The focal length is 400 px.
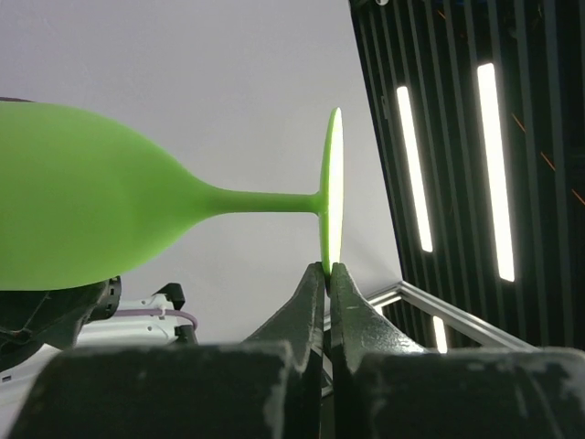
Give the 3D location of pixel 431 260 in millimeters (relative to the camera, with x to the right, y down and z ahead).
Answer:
(1029, 300, 2818)

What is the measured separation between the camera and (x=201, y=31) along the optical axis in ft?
2.573

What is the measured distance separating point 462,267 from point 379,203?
1.856 meters

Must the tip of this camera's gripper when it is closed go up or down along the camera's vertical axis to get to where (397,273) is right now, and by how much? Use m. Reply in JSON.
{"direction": "down", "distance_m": 0.119}

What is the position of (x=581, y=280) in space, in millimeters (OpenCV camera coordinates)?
(1378, 291, 1731)

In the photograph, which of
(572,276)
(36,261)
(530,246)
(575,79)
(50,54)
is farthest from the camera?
(530,246)

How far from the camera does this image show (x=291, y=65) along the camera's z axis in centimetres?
84.3

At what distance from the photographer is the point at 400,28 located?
7.961 ft

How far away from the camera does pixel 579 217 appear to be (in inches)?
65.84

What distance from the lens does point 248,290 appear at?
89.3 centimetres

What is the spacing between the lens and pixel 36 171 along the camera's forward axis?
0.433 feet

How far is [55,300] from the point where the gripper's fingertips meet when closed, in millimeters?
190

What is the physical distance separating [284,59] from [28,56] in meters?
0.449

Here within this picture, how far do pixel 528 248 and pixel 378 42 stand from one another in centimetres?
169.2

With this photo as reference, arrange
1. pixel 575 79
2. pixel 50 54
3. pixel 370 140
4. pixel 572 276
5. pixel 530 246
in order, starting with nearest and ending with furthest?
pixel 50 54, pixel 370 140, pixel 575 79, pixel 572 276, pixel 530 246

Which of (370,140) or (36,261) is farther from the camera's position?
(370,140)

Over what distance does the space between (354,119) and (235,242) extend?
15.23 inches

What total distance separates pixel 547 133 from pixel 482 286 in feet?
3.535

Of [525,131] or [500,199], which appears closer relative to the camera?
[525,131]

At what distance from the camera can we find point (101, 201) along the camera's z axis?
139 mm

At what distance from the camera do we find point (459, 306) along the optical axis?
8.754ft

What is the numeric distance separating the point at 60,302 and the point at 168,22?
67.3cm

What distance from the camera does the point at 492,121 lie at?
1.940 meters

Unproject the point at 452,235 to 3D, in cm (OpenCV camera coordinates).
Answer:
(106.4, 10.7, 253.3)

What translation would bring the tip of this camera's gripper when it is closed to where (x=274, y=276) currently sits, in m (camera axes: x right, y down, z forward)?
(-0.053, 0.111, 0.757)

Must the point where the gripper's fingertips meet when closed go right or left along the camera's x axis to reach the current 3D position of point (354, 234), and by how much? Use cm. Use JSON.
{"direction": "right", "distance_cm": 13.6}

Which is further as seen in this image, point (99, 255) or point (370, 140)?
point (370, 140)
